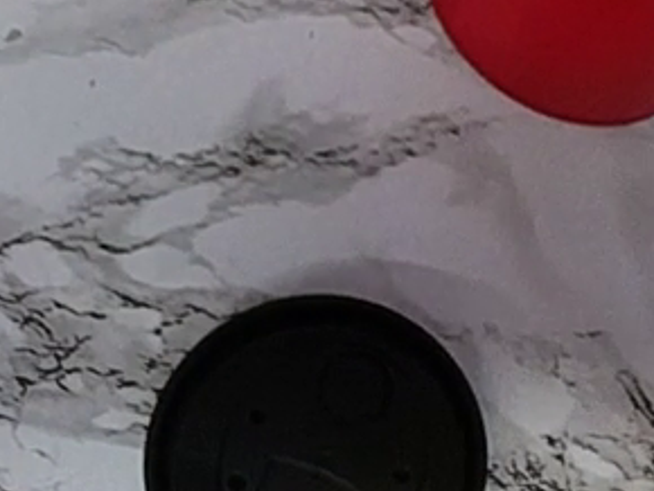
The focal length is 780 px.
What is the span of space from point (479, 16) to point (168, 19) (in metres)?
0.10

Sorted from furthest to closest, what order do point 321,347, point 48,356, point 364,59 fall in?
point 364,59, point 48,356, point 321,347

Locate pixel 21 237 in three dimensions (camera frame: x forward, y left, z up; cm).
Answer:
(22.2, 9.2, 0.2)

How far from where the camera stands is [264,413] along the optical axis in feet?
0.61

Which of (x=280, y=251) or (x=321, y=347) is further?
(x=280, y=251)

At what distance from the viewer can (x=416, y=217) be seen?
229 mm

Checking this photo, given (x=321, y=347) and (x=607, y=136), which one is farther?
(x=607, y=136)

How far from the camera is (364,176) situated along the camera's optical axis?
0.757 ft

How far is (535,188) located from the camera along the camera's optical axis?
23.3 centimetres

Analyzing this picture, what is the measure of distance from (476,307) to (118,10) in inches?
5.71

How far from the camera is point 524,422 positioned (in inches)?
8.67

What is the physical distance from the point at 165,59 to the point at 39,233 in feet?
0.22

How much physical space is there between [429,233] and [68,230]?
0.11 m

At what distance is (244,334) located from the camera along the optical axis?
19.4cm

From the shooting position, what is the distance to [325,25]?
0.784ft

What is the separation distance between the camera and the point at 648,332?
22.7cm

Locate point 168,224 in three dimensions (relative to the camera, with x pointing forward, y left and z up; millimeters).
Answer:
(225, 46, 6)

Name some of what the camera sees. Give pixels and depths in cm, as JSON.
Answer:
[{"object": "round black plastic lid", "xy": [314, 460], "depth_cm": 18.5}]
